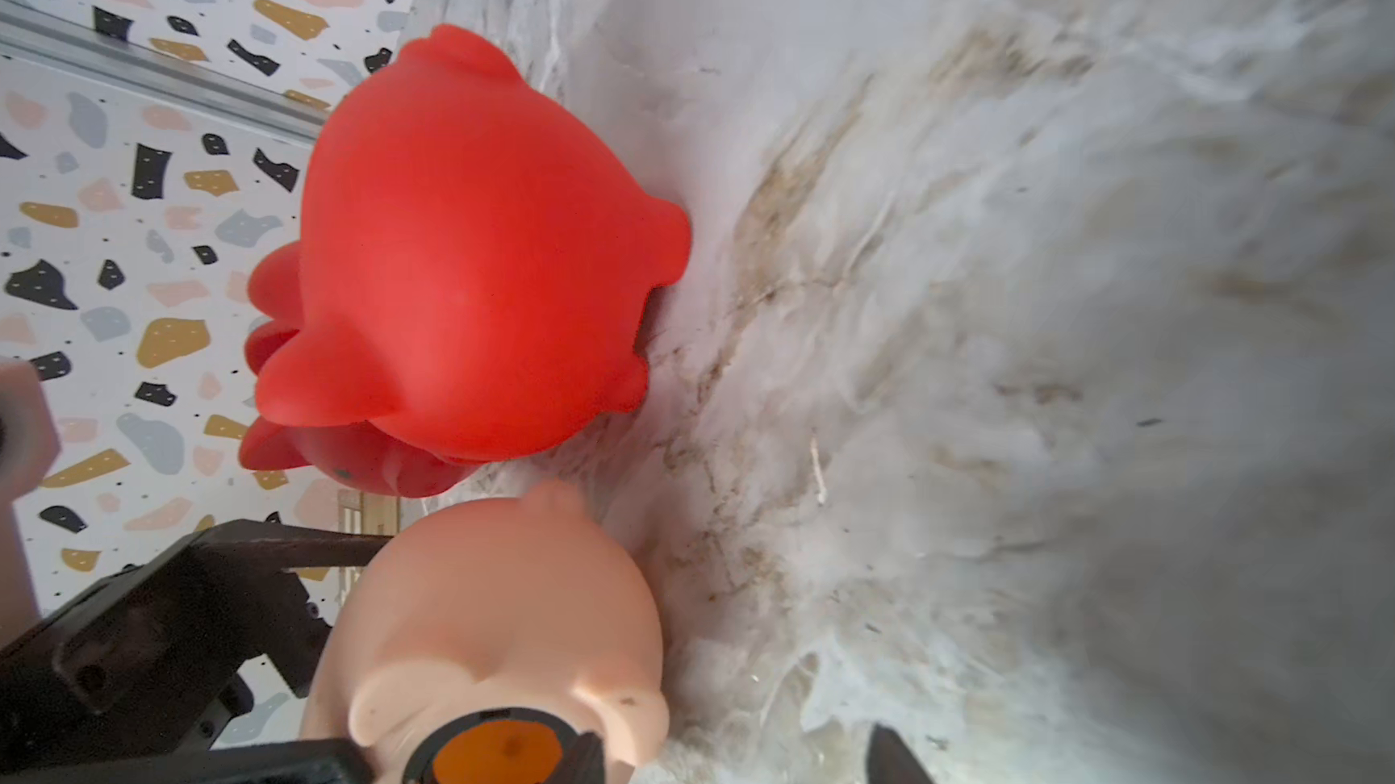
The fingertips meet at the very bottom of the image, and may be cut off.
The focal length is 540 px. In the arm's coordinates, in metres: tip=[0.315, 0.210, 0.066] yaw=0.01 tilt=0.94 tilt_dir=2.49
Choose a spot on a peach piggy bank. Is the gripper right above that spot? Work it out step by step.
Peach piggy bank: at (492, 650)
Going straight down, the gripper lands at: (900, 687)
Offset right in the image ≈ -0.066 m
Offset up in the image ≈ 0.008 m
Image right, in the arm's axes = (cos(yaw), sin(yaw)) = (cos(0.01), sin(0.01)) = (1.000, 0.010)
Image up, in the arm's axes = (-sin(yaw), cos(yaw)) = (-0.010, 1.000)
Move = offset right · image right + offset up · image up = -0.066 · (1.000, 0.010) + 0.008 · (-0.010, 1.000) = (-0.066, 0.007) m
New position = tip + move = (0.315, 0.210) + (-0.066, 0.007) = (0.249, 0.217) m
Length of the move = √((-0.066)² + 0.007²) = 0.066 m
Lined up (within 0.02 m)? 0.066 ≥ 0.02, so no
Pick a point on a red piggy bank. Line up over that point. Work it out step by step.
Red piggy bank: at (486, 254)
Going straight down, the gripper lands at: (900, 687)
Offset right in the image ≈ -0.073 m
Offset up in the image ≈ 0.100 m
Image right, in the arm's axes = (cos(yaw), sin(yaw)) = (cos(0.01), sin(0.01)) = (1.000, 0.010)
Image up, in the arm's axes = (-sin(yaw), cos(yaw)) = (-0.010, 1.000)
Move = offset right · image right + offset up · image up = -0.073 · (1.000, 0.010) + 0.100 · (-0.010, 1.000) = (-0.074, 0.099) m
New position = tip + move = (0.315, 0.210) + (-0.074, 0.099) = (0.241, 0.309) m
Length of the move = √((-0.074)² + 0.099²) = 0.124 m
Lined up to begin with (within 0.02 m)? 0.124 ≥ 0.02, so no
